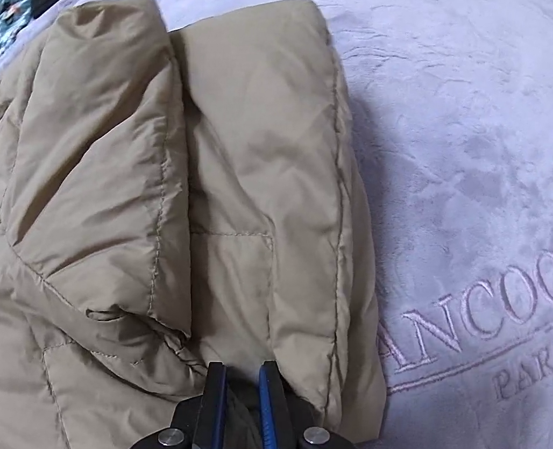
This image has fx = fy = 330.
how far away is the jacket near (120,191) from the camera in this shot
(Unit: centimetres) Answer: 10.9cm
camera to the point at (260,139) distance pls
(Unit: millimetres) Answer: 121mm
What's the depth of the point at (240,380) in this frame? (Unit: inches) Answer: 4.3in
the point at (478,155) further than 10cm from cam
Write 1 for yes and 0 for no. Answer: 1
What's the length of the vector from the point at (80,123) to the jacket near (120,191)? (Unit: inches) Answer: 1.6in
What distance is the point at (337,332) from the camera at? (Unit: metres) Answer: 0.104m
